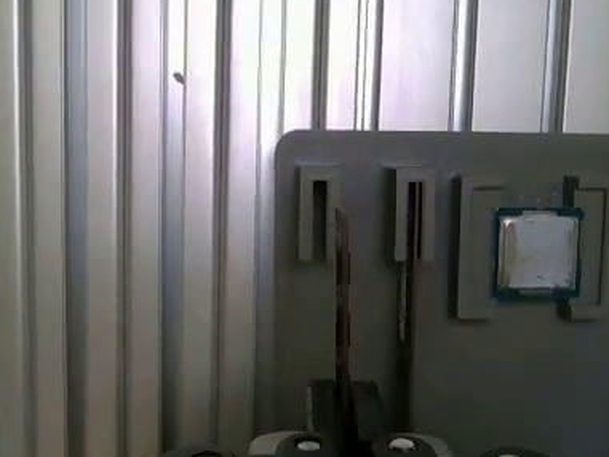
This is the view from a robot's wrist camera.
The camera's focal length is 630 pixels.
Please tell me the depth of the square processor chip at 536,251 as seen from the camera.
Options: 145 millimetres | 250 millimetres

250 millimetres

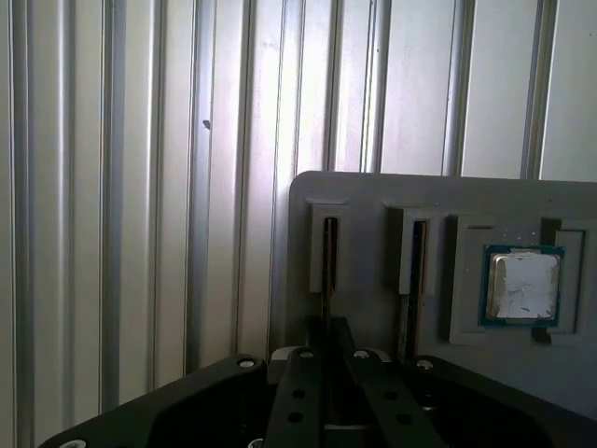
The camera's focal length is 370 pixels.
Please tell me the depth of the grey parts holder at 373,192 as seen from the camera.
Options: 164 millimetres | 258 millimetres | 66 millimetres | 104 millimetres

164 millimetres

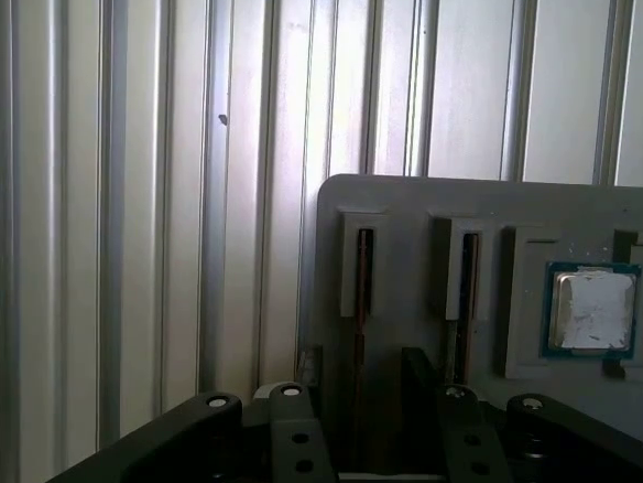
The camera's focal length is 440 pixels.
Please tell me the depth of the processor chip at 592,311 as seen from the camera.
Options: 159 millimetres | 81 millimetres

159 millimetres

